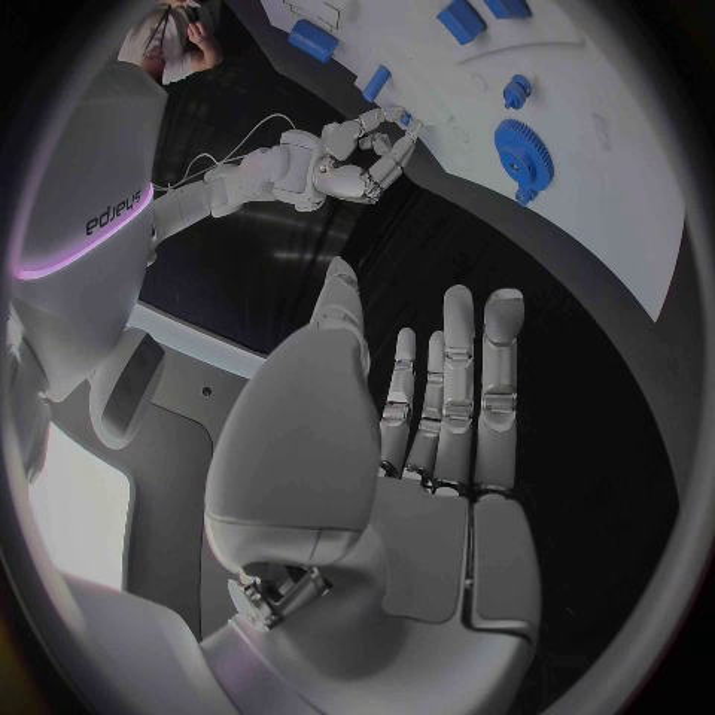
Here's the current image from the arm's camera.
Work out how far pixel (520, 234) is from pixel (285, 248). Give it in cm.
120.6cm.
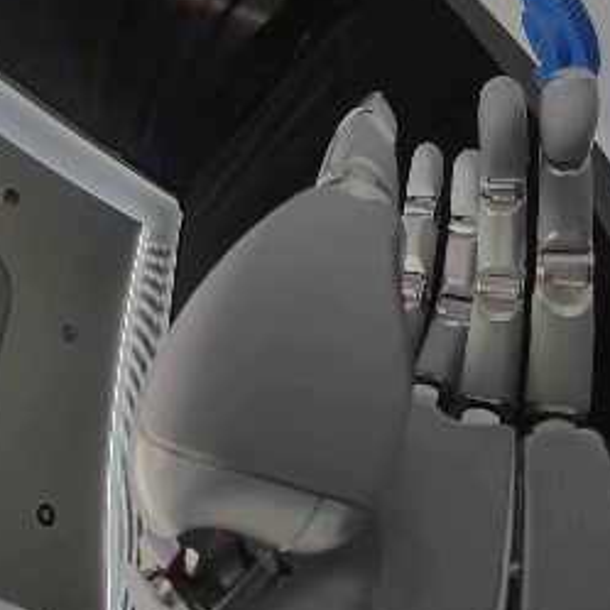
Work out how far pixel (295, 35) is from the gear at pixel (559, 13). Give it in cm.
126.5cm.
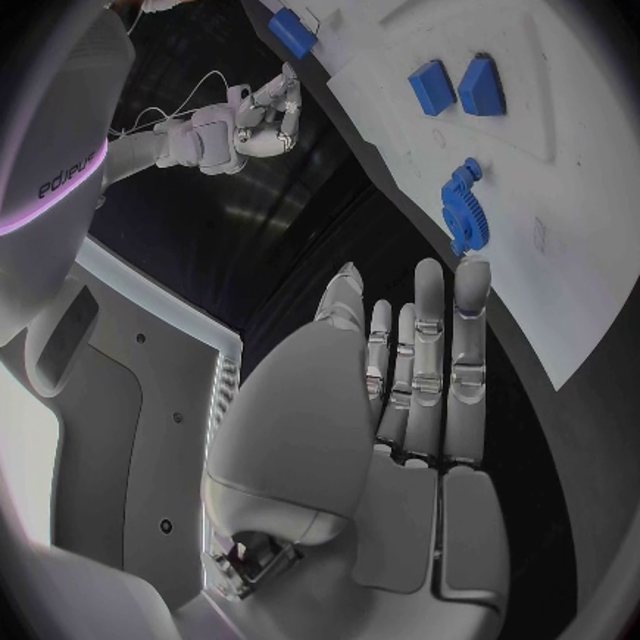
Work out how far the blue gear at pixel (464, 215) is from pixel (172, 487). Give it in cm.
164.1cm.
